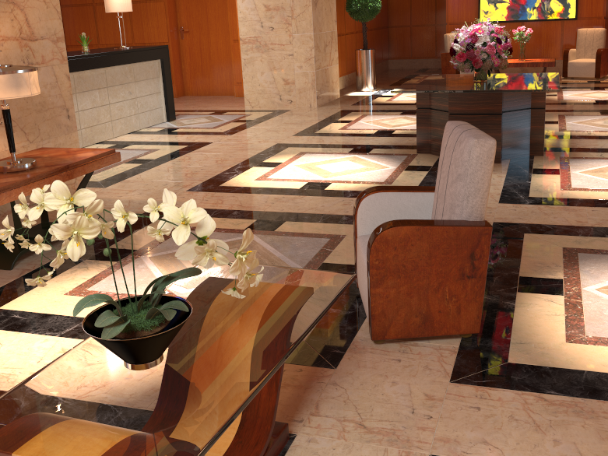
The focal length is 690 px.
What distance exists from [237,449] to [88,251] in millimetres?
2812

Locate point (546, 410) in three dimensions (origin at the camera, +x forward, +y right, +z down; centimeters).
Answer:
(270, 95, 71)

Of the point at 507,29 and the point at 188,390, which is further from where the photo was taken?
the point at 507,29

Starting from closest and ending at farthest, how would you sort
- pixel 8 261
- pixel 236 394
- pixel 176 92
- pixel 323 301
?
1. pixel 236 394
2. pixel 323 301
3. pixel 8 261
4. pixel 176 92

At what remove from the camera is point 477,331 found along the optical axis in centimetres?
325

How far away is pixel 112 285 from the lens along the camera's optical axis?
422cm

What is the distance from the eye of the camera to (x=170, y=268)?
14.6 ft

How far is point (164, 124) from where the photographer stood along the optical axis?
10.3 m

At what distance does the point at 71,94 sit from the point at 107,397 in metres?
4.64

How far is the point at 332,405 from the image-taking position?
283cm

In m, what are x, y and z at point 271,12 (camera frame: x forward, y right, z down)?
(11.08, -0.53, -3.51)

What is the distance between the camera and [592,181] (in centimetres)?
591

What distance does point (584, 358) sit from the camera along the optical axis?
3055 millimetres

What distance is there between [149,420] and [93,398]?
230 millimetres

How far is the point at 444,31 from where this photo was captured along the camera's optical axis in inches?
663

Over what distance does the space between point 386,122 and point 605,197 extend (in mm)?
4438

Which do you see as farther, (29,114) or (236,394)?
(29,114)

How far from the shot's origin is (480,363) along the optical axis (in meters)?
3.07

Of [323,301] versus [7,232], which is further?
[323,301]

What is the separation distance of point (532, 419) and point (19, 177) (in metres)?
3.40

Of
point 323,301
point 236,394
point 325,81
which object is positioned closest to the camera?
point 236,394

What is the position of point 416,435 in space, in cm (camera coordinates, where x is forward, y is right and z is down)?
(260, 42, 77)

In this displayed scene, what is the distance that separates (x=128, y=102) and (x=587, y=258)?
23.5 feet
